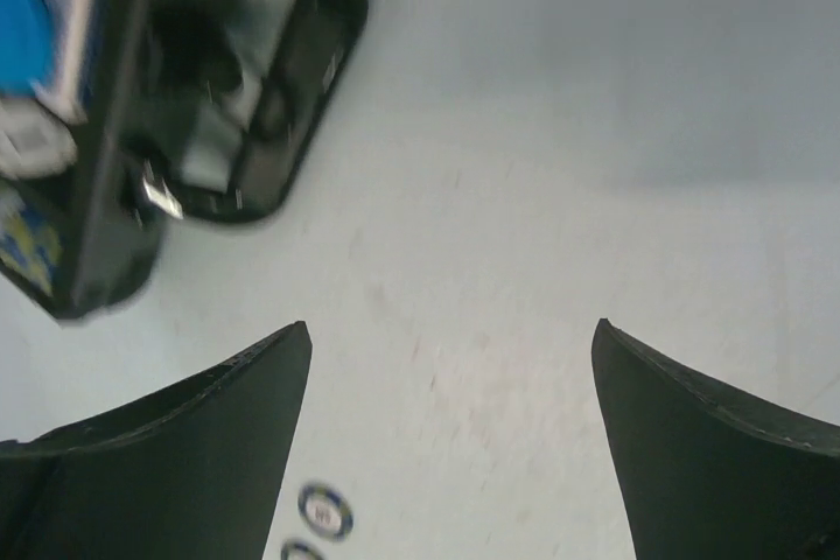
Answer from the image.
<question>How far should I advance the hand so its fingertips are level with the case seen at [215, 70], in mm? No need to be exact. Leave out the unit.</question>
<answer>114</answer>
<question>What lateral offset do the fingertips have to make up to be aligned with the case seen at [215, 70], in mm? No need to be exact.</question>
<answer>left by 96</answer>
